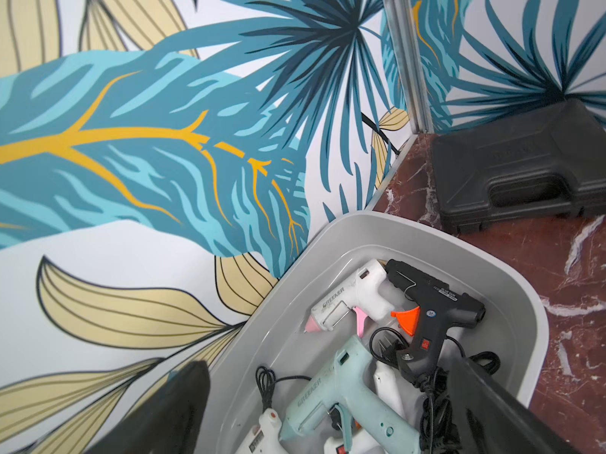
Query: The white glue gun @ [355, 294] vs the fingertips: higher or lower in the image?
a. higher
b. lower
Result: a.
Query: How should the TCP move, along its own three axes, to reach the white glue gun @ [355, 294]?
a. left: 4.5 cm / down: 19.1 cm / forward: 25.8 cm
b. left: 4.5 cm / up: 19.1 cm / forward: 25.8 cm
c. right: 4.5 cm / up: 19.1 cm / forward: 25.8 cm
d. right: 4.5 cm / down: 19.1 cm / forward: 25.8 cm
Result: d.
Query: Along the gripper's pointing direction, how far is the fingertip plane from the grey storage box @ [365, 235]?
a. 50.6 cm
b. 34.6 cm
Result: b.
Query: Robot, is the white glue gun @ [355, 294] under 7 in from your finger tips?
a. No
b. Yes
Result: a.
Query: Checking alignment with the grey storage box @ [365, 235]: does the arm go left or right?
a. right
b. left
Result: a.
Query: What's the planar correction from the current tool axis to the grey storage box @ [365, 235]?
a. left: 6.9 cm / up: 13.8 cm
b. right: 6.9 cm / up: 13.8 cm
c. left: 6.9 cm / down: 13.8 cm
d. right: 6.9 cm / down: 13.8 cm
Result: d.
